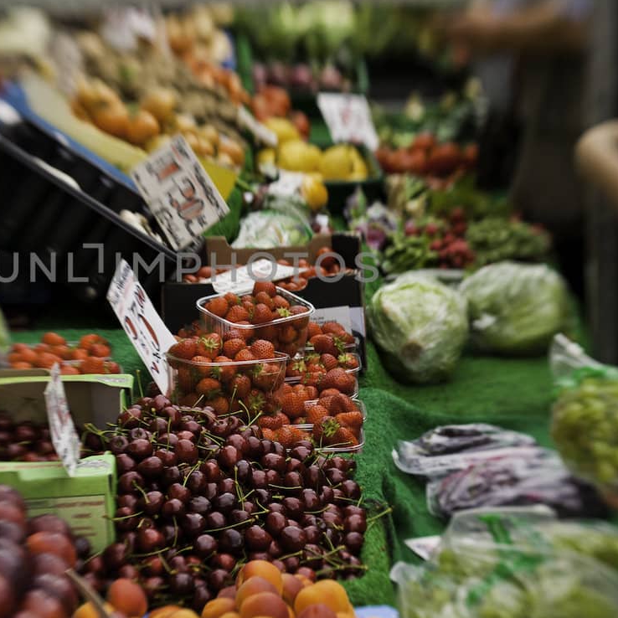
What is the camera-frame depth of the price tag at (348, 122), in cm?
209.8
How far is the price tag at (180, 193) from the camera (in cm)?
180.8
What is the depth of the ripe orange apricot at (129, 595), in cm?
133.9
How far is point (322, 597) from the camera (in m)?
1.32
